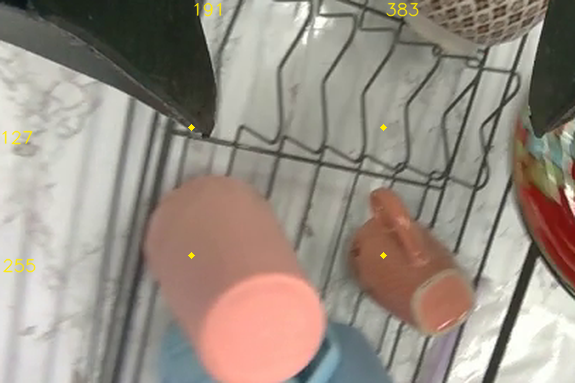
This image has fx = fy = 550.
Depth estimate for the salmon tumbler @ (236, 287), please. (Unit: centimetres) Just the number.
24.4
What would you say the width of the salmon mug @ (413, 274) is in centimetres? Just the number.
5.9
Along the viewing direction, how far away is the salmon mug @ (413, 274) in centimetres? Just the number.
34.5
